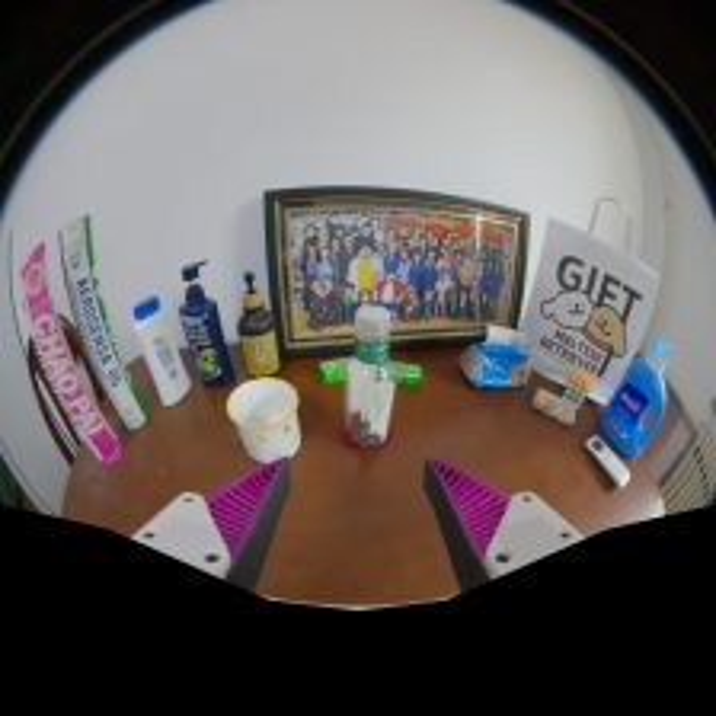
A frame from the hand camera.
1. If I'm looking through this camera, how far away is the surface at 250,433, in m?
approximately 0.322m
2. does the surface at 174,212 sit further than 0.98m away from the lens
no
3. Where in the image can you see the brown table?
359,513
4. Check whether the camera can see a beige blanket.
no
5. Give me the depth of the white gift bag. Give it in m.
approximately 0.425m
